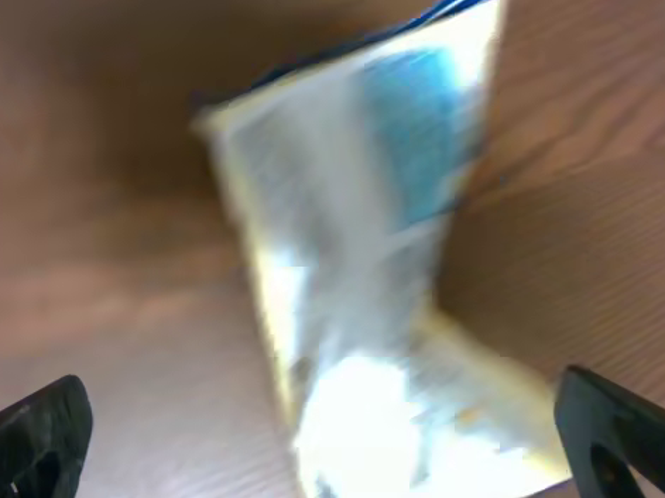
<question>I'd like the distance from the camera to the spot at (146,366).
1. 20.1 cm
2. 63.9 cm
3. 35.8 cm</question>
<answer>1. 20.1 cm</answer>
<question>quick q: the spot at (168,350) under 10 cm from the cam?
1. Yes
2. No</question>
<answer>2. No</answer>
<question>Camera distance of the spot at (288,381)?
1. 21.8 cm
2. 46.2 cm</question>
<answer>1. 21.8 cm</answer>
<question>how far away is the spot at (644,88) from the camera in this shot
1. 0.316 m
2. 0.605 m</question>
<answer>1. 0.316 m</answer>
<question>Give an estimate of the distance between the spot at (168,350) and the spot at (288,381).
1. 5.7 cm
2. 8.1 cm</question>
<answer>1. 5.7 cm</answer>
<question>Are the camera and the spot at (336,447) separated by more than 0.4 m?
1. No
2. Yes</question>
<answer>1. No</answer>
